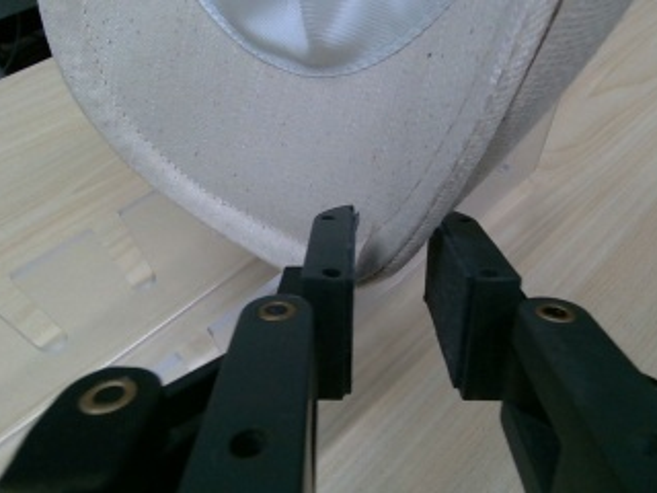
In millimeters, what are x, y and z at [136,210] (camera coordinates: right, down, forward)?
(-73, -14, 176)

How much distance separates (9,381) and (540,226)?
251mm

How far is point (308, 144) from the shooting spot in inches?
5.78

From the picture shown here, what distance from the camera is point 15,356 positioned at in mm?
184

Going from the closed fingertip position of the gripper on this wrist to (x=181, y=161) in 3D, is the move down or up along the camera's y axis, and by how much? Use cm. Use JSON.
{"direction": "up", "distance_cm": 3.2}

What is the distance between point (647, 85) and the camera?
0.909ft

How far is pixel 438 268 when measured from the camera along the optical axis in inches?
3.89

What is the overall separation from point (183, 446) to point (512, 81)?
0.08 metres

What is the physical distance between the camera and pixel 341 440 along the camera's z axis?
0.588 feet

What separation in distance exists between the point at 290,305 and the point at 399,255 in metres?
0.03

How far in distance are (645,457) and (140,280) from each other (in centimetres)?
19.0

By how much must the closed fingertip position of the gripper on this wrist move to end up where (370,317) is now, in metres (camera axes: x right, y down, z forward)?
(0.001, 0.031, 0.099)

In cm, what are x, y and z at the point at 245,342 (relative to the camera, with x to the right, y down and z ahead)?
(-1.3, 1.5, 7.0)

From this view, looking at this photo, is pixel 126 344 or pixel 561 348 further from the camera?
pixel 126 344

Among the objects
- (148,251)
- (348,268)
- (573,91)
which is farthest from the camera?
(573,91)

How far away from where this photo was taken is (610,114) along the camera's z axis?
10.42 inches

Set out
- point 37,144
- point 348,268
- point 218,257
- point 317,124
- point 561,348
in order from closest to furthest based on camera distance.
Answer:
point 561,348
point 348,268
point 317,124
point 218,257
point 37,144

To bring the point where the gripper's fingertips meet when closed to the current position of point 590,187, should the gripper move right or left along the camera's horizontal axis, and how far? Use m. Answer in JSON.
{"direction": "right", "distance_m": 0.125}

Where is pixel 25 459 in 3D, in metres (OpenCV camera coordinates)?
(-0.035, 0.024, 0.054)

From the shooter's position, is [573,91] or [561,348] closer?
[561,348]

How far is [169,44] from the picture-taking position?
0.15 metres

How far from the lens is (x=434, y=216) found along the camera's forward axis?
88 mm

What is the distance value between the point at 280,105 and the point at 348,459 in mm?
135

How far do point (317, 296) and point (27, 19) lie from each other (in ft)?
6.74

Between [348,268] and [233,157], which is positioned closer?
[348,268]

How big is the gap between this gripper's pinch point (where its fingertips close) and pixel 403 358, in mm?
99

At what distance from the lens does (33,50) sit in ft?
5.59
